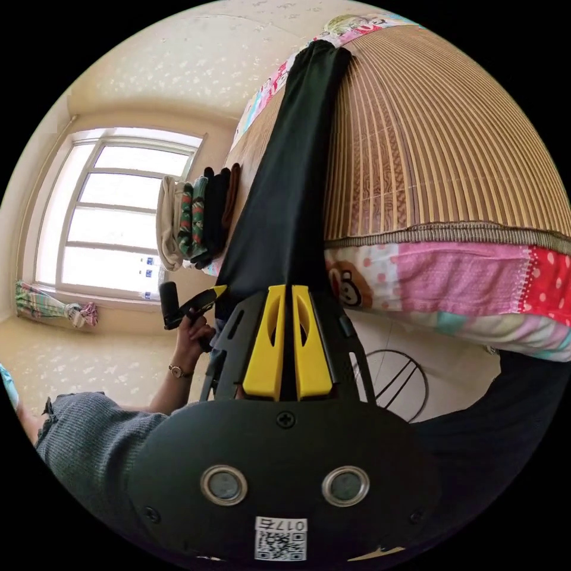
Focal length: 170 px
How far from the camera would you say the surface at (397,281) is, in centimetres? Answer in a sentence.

It's roughly 13.2 centimeters from the lens.

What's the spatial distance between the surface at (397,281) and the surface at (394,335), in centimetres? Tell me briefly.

Approximately 63.1 centimeters.

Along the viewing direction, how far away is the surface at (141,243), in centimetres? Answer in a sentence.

Its depth is about 125.2 centimeters.

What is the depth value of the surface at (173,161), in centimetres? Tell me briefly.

127.4 centimeters.

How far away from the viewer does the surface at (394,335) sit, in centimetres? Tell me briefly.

61.4 centimeters or so.

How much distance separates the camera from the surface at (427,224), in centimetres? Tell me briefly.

9.6 centimeters from the camera.

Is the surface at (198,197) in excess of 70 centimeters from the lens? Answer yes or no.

No.

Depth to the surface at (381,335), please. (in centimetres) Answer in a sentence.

The camera is 66.3 centimeters from the surface at (381,335).

